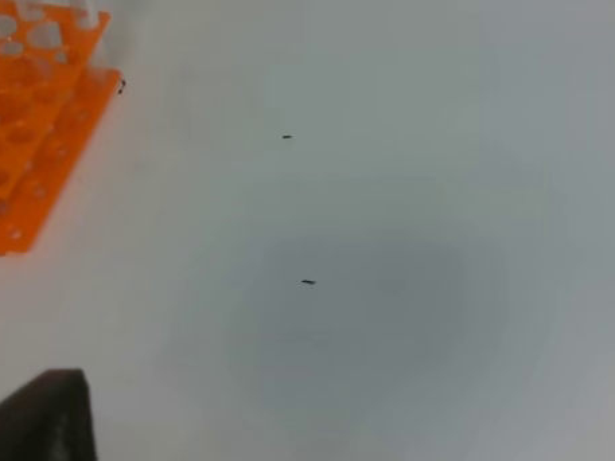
Judging from the image, how far is the point at (182, 105) from the point at (144, 222)? Answer in inches.
Answer: 4.4 inches or so.
Find the distance between the point at (27, 129) and the camera. Answer in inches.
Answer: About 19.3 inches.
Find the depth of the point at (234, 155). Answer in inches.
Answer: About 21.6 inches from the camera.
